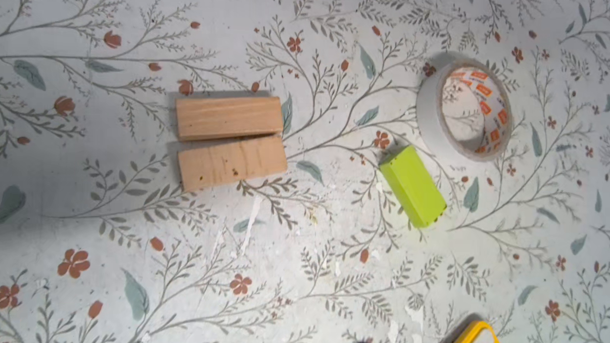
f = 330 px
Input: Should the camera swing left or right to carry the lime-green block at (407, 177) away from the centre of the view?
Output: left
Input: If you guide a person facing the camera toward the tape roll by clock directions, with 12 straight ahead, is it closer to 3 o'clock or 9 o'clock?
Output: 9 o'clock
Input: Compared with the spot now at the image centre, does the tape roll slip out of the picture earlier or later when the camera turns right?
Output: later
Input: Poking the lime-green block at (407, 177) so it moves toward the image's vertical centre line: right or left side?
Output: right
